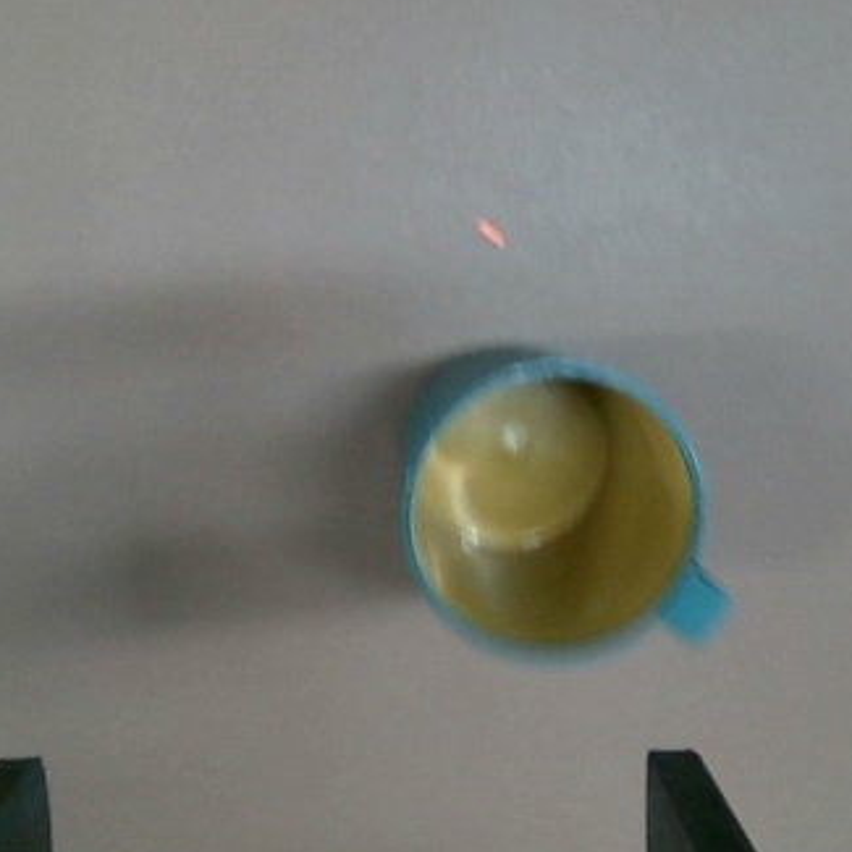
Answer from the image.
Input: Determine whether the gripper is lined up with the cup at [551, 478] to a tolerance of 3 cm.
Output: no
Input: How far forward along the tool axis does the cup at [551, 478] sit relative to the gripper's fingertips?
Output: around 20.9 cm
